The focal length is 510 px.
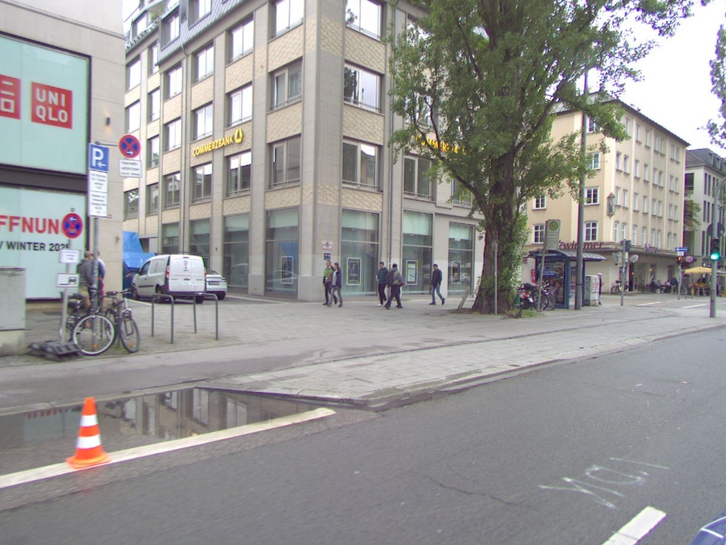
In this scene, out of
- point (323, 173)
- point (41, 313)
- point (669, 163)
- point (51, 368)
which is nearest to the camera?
point (51, 368)

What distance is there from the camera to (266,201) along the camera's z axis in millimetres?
24410

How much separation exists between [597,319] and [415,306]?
6435 millimetres

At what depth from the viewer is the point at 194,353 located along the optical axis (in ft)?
28.4

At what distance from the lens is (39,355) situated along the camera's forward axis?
301 inches

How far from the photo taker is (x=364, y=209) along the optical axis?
956 inches

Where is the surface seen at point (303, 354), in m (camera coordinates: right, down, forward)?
(-1.07, 1.41, 8.97)

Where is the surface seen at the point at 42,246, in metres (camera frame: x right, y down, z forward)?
(-9.48, -0.74, 14.13)

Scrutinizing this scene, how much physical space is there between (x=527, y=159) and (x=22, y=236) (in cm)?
1735

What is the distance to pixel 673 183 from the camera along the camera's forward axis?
57.2m

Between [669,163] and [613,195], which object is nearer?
[613,195]

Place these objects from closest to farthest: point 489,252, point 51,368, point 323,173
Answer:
point 51,368 → point 489,252 → point 323,173

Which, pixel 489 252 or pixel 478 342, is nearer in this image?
pixel 478 342

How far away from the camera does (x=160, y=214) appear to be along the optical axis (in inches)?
1294

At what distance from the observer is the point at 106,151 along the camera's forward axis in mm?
8491

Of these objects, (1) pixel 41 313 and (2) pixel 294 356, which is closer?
(2) pixel 294 356

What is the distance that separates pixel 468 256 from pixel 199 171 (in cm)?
1710

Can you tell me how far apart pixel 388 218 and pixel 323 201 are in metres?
4.26

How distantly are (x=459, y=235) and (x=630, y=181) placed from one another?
84.6ft

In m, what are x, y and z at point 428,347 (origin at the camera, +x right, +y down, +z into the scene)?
(1.27, 1.43, 10.29)

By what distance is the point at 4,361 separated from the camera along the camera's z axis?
23.7ft

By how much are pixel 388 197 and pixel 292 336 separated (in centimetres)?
1553

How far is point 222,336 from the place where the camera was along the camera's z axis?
10530 millimetres
